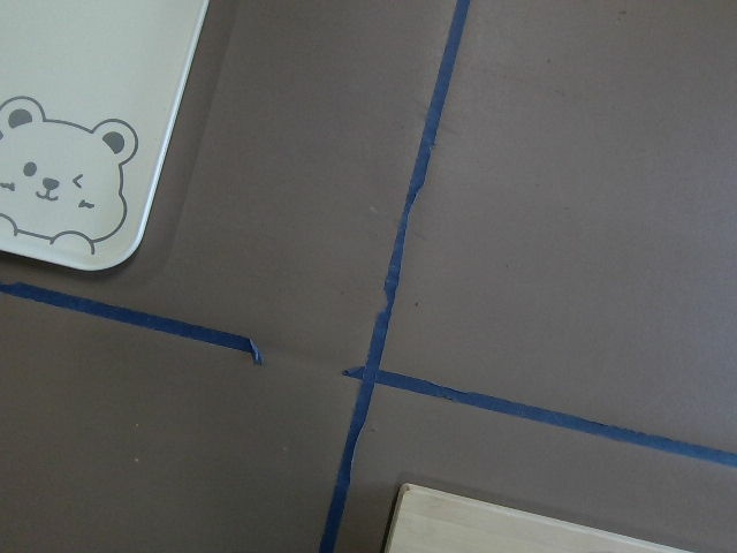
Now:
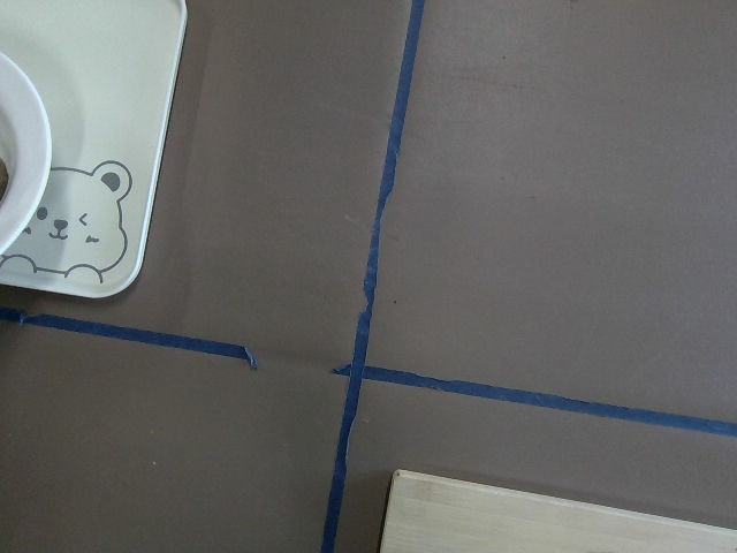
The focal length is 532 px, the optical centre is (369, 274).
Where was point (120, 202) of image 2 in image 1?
[122, 166]
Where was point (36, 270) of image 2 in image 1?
[17, 232]
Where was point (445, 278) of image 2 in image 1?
[470, 283]
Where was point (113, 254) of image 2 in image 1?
[109, 223]
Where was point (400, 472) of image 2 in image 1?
[409, 487]
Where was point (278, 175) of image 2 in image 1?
[302, 156]
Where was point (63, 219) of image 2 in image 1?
[54, 178]
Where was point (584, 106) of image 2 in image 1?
[624, 120]
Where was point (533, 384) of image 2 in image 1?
[552, 402]
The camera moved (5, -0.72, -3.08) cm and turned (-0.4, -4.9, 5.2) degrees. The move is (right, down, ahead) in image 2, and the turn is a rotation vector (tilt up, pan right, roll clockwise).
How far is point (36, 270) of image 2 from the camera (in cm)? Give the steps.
Same point in image 1: (17, 232)
Lens distortion: small
With the camera's turn undone = (17, 232) rotated by (0.4, 4.9, -5.2) degrees = (77, 259)
Shift in x = 77 - 36 = 41 px
Pixels from centre = 77 - 369 = -292 px
Depth = (focal length * move right - pixels from centre * move ahead) / shift = (532 * 5 - (-292) * (-3.08)) / 41 = (2660 - 899.36) / 41 = 1760.64 / 41 = 42.9 cm
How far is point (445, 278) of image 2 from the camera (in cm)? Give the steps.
Same point in image 1: (470, 283)
Lens distortion: small
With the camera's turn undone = (470, 283) rotated by (0.4, 4.9, -5.2) degrees = (518, 268)
Shift in x = 518 - 445 = 73 px
Pixels from centre = 518 - 369 = 149 px
Depth = (focal length * move right - pixels from centre * move ahead) / shift = (532 * 5 - 149 * (-3.08)) / 73 = (2660 - (-458.92)) / 73 = 3118.92 / 73 = 42.7 cm
